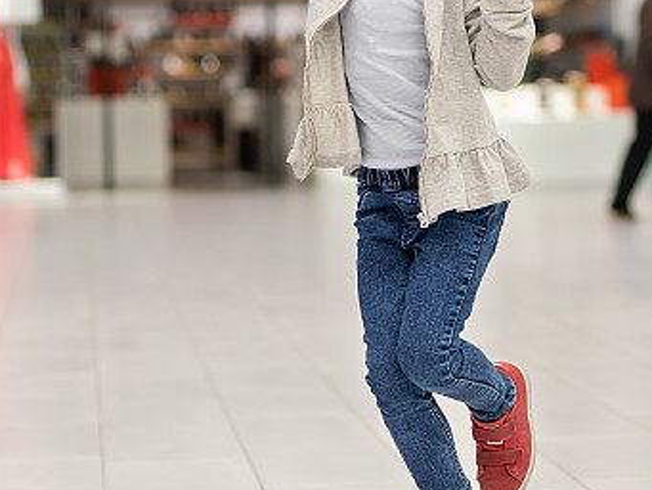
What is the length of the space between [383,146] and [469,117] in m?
0.13

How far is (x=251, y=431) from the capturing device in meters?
3.73

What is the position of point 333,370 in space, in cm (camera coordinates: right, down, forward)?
(2, 33, 454)

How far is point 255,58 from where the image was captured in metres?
17.9

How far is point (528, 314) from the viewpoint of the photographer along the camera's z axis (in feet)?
18.5

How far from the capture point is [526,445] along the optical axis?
8.70 feet

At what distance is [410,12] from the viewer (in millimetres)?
2414

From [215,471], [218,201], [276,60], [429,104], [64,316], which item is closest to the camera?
[429,104]

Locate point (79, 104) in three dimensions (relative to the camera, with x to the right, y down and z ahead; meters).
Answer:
(-2.13, -1.21, 14.43)

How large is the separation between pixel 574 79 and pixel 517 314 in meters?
8.62

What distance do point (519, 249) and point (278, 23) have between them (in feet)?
32.7

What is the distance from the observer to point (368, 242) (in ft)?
8.11

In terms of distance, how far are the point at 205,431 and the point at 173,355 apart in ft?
3.75

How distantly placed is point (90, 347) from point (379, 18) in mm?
2768

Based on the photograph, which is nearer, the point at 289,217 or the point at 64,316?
the point at 64,316

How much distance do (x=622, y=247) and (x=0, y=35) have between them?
6180mm

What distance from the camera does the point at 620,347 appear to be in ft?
16.2

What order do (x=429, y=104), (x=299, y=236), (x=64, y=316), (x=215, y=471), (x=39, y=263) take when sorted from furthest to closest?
(x=299, y=236) → (x=39, y=263) → (x=64, y=316) → (x=215, y=471) → (x=429, y=104)

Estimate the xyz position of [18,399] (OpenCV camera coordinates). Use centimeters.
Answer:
(-76, 38, 415)

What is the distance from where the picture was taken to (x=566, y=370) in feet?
14.9

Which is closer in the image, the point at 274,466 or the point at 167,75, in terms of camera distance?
the point at 274,466

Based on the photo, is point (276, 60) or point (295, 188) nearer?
point (295, 188)

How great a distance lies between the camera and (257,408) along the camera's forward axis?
4.00 metres
